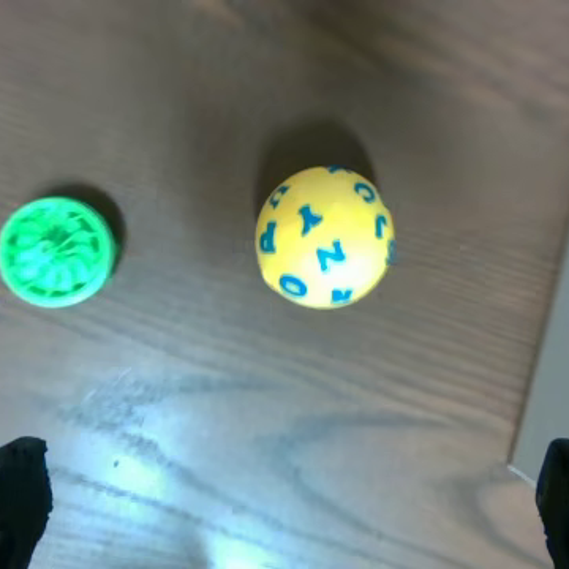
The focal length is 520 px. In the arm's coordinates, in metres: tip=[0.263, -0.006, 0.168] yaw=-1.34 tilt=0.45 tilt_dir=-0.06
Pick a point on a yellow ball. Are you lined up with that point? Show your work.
Yellow ball: pixel (326, 228)
Where the gripper would land: (238, 337)
Offset right in the image: about 0.033 m
Offset up in the image: about 0.054 m
Image right, in the arm's axes = (cos(yaw), sin(yaw)) = (cos(-1.34), sin(-1.34)) = (0.229, -0.973)
Image up, in the arm's axes = (-sin(yaw), cos(yaw)) = (0.973, 0.229)
Move = offset right * image right + offset up * image up = 0.033 * (0.229, -0.973) + 0.054 * (0.973, 0.229) = (0.060, -0.020) m
New position = tip + move = (0.263, -0.006) + (0.060, -0.020) = (0.323, -0.026) m
Length of the move = sqrt(0.060^2 + (-0.020)^2) = 0.063 m
Lined up (within 0.02 m)? 0.063 >= 0.02, so no
